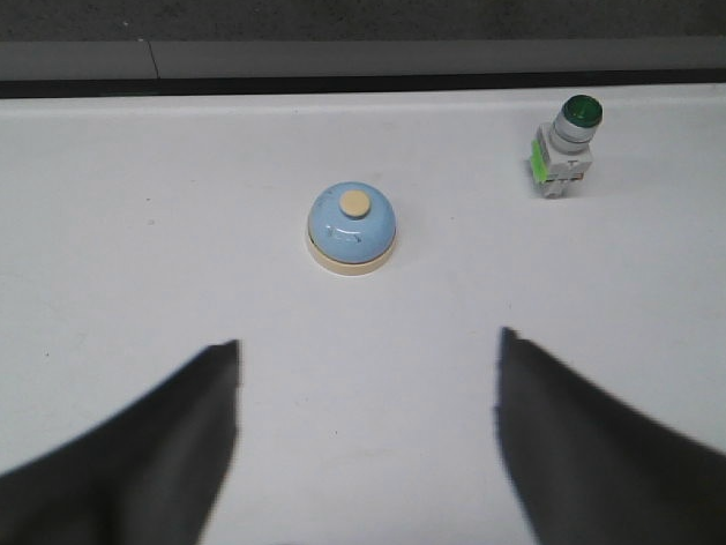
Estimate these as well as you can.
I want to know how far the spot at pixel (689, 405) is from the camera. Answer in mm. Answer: 359 millimeters.
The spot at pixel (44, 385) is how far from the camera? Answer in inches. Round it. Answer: 13 inches.
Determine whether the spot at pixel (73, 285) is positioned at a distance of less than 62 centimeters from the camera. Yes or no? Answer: Yes.
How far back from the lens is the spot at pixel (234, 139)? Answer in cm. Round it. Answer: 43 centimeters.
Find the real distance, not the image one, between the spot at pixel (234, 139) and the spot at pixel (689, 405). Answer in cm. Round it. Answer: 36 centimeters.
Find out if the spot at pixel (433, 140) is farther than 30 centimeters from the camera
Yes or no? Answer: Yes.
